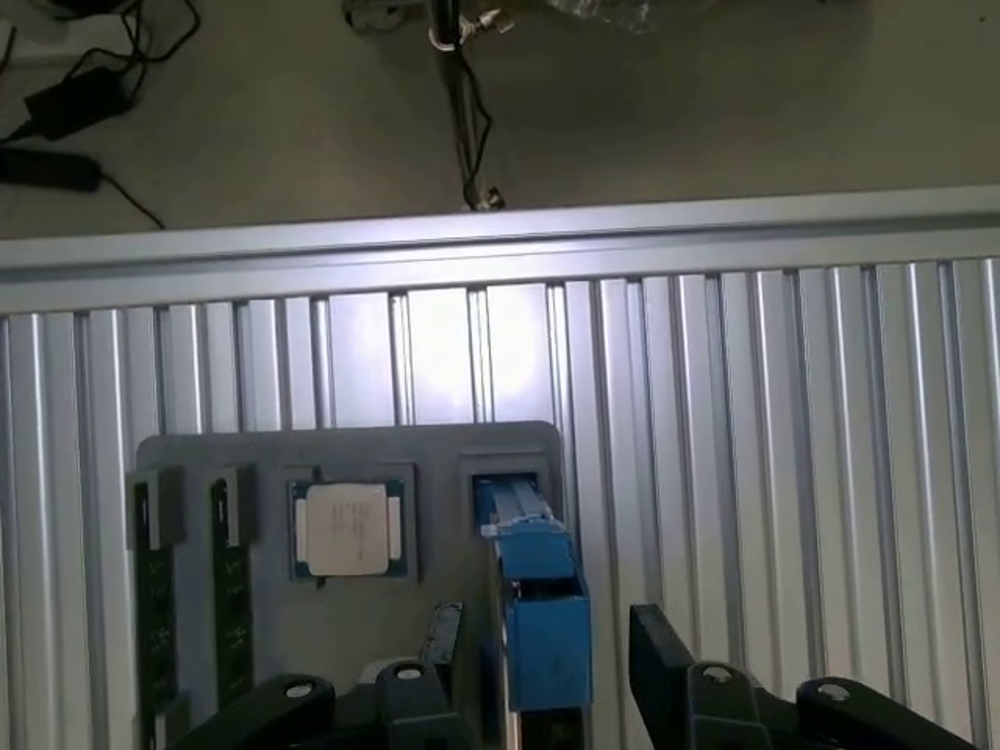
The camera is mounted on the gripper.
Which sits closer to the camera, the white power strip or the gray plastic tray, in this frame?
Looks like the gray plastic tray.

